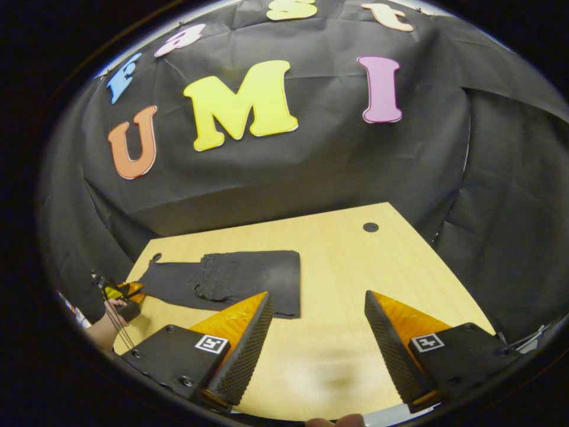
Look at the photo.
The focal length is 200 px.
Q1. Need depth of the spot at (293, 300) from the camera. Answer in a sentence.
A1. The depth at the spot at (293, 300) is 39.9 centimeters.

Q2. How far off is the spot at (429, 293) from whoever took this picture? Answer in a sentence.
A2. Relative to the camera, the spot at (429, 293) sits at a depth of 32.0 centimeters.

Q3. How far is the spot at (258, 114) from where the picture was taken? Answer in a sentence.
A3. Relative to the camera, the spot at (258, 114) sits at a depth of 53.2 centimeters.

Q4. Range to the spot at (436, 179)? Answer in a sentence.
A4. Measured from the camera, the spot at (436, 179) is 65.5 centimeters away.

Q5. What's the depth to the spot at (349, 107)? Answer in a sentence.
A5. The distance between the lens and the spot at (349, 107) is 51.1 centimeters.

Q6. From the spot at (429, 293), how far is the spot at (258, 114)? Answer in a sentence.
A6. Between the spot at (429, 293) and the spot at (258, 114), the distance is 75.9 centimeters.

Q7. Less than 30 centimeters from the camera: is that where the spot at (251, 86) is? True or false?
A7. False.

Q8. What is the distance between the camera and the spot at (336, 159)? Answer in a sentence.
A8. In this image, the depth of the spot at (336, 159) is roughly 62.4 centimeters.

